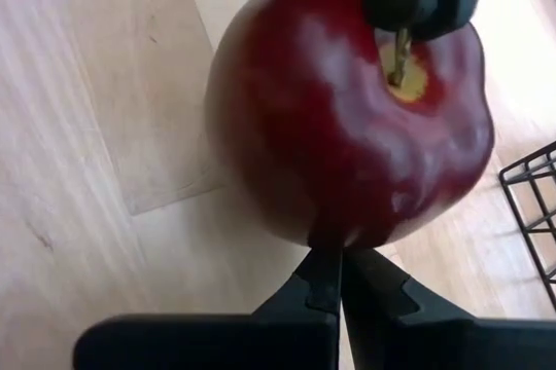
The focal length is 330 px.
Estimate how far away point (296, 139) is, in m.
0.065
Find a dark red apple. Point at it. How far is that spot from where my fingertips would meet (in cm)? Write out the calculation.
Where the fingertips would meet: pixel (342, 243), depth ≈ 10.9 cm
Dark red apple: pixel (353, 153), depth ≈ 6.4 cm
Forward = object depth − fingertip depth = 6.4 − 10.9 = -4.5 cm
Right of the fingertips ≈ -0.2 cm
Down from the fingertips ≈ -2.5 cm
Distance = √(forward² + right² + down²) = √((-4.5)² + (-0.2)² + (-2.5)²) = 5.2 cm
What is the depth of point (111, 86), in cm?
11.6
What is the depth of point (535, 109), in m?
0.224
